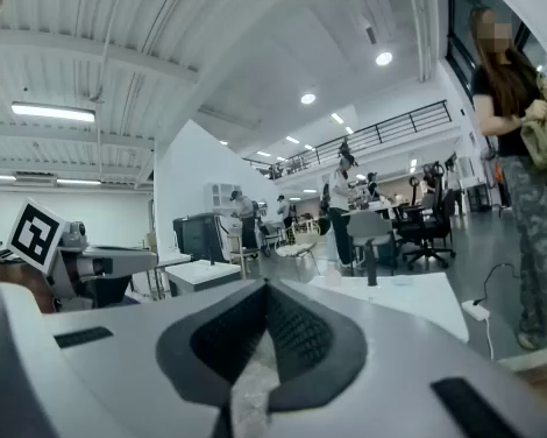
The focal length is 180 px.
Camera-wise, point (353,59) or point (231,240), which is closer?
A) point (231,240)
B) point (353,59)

A

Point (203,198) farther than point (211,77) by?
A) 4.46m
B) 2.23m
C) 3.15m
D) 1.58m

B

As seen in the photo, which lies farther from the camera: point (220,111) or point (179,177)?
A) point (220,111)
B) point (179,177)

A

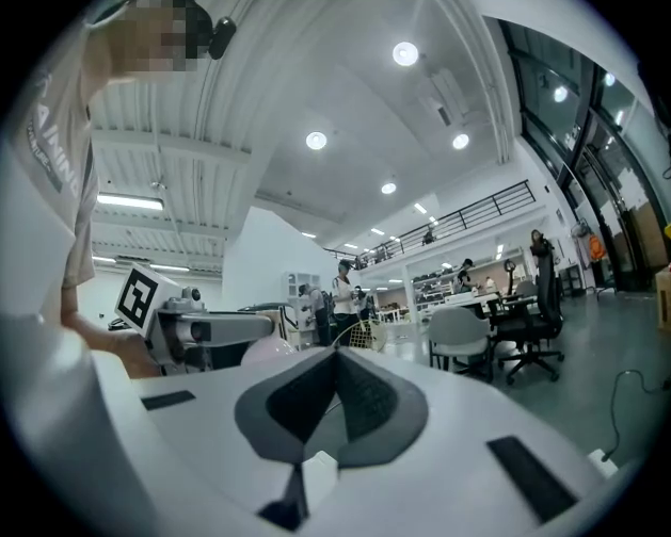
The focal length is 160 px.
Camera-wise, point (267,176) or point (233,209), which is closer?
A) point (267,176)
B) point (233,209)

B

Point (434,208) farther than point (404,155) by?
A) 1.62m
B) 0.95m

A

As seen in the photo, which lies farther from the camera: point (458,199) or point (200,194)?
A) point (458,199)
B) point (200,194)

A

